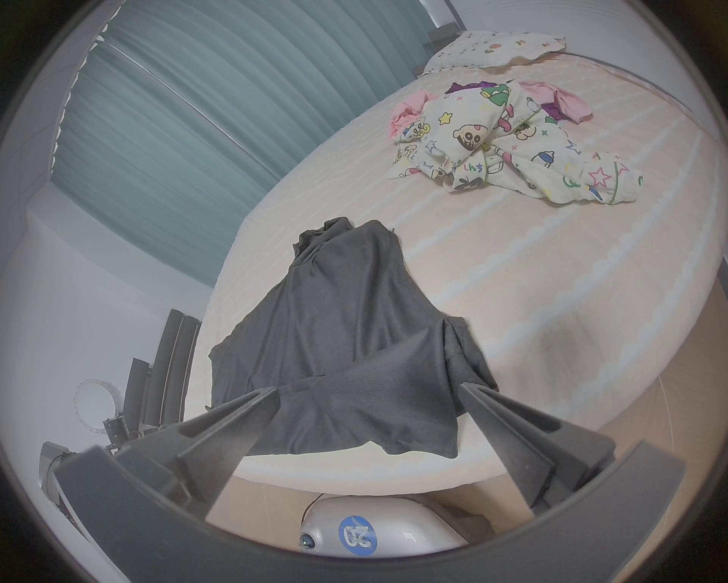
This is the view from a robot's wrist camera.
(1) Who's farther from the camera here, point (313,259) or point (415,440)?
1. point (415,440) 2. point (313,259)
Solution: 2
(2) how far between point (239,303) and point (415,440)
1. 0.323 m 2. 0.573 m
Solution: 2
(3) Please determine whether point (332,410) is closer to the camera than point (500,304).
1. Yes 2. No
Solution: 2
(4) Which one's further back, point (239,303) or point (241,181)?
1. point (241,181) 2. point (239,303)
Solution: 1
(5) is the camera less than 0.7 m away from point (275,341)
1. Yes 2. No
Solution: 1
